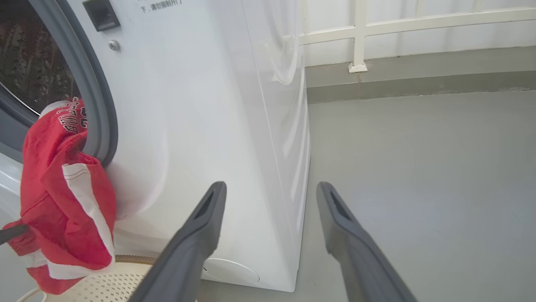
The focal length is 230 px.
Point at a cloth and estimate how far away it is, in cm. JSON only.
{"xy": [65, 246], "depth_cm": 27.5}
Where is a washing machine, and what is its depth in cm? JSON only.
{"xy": [176, 55], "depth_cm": 14.8}
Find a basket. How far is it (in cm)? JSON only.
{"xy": [94, 301], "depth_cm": 41.6}
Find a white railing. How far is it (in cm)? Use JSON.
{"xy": [463, 18], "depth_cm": 73.4}
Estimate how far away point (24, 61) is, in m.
0.376
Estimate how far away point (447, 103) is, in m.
0.762
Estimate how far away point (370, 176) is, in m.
0.576
